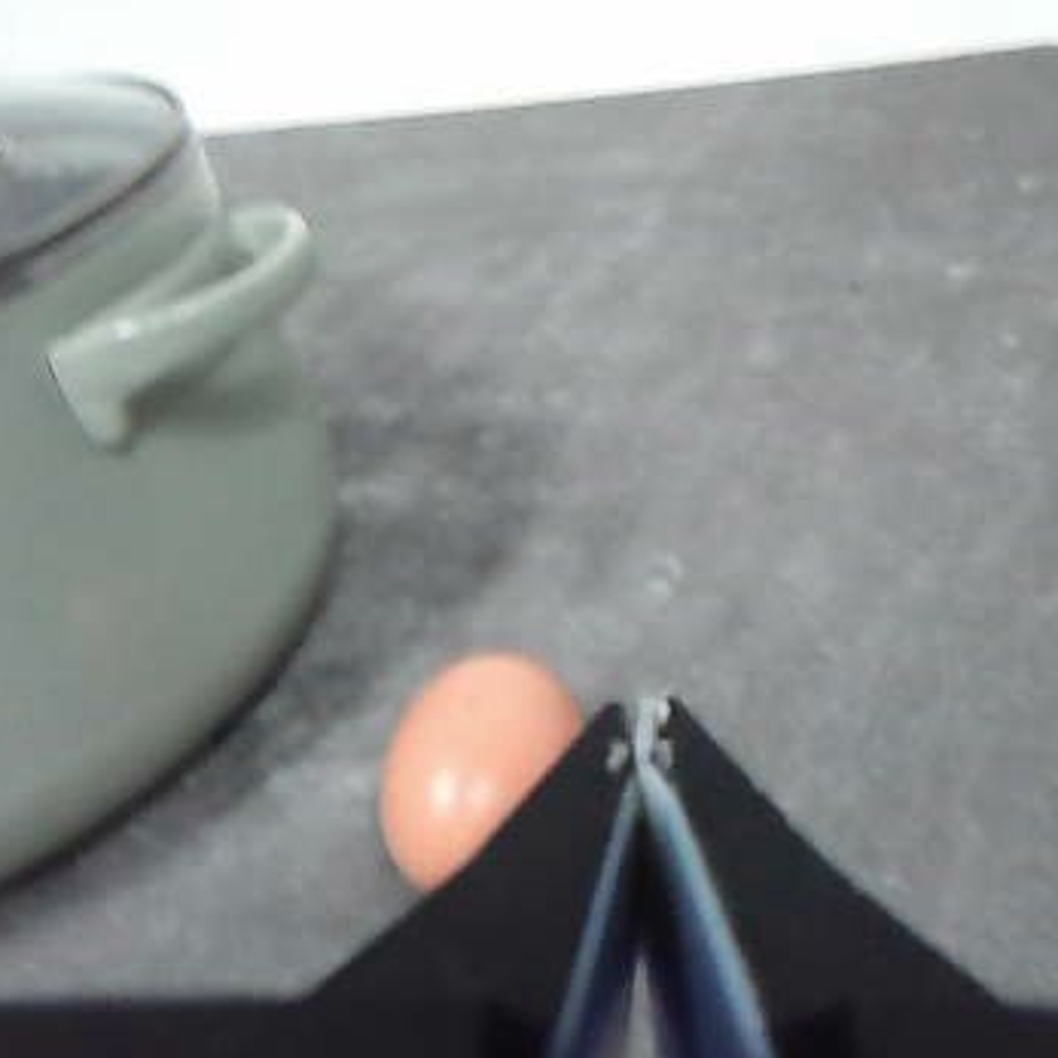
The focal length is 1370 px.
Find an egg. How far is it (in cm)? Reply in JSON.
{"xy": [492, 721], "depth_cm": 29.1}
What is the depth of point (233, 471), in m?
0.328
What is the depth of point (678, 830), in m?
0.101
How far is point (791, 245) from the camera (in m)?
0.570
